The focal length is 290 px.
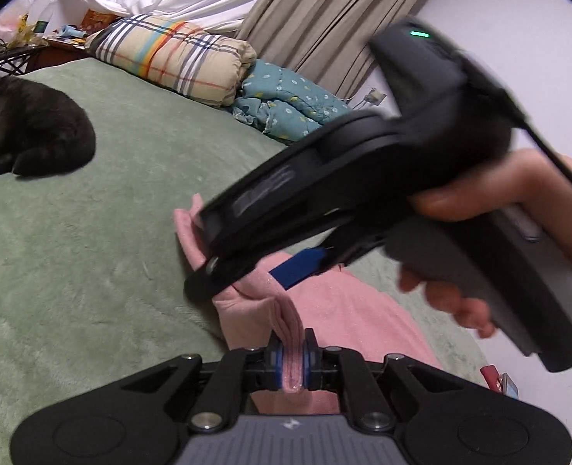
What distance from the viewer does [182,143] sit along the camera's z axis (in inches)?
22.75

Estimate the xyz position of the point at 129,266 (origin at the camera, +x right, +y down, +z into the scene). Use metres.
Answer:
(-0.157, 0.030, 0.254)

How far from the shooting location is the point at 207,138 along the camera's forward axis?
2.294 ft

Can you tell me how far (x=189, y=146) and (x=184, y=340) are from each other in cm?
48.0

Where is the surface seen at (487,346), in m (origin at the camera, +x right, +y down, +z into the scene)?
(0.601, 0.319, 0.647)

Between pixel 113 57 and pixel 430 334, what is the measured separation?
1438 mm

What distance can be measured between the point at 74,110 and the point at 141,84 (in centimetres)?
67.1

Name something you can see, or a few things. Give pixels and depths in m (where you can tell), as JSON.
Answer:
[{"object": "dark cat", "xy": [31, 129]}, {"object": "green bed", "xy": [101, 237], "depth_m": 0.259}, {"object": "pink garment", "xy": [345, 307]}]

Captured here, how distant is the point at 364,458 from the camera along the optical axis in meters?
0.042

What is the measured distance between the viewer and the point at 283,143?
1280mm

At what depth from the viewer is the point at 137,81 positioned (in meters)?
0.866

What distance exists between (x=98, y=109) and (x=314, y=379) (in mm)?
678

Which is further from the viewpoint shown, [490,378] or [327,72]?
[327,72]

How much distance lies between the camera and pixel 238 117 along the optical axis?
1169 mm

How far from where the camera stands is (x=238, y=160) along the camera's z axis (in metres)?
0.691

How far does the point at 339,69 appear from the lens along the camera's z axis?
1592 millimetres

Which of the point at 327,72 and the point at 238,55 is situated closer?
the point at 238,55

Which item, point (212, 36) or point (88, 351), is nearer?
point (88, 351)
